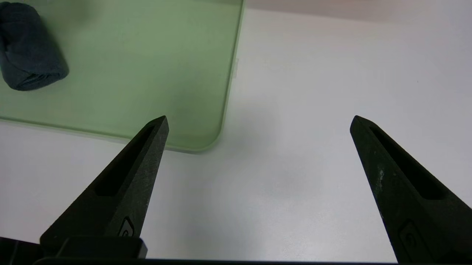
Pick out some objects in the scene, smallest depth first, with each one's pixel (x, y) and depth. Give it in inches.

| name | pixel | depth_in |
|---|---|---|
| dark blue folded cloth | [30, 59] | 11.4 |
| green plastic tray | [132, 64] | 13.3 |

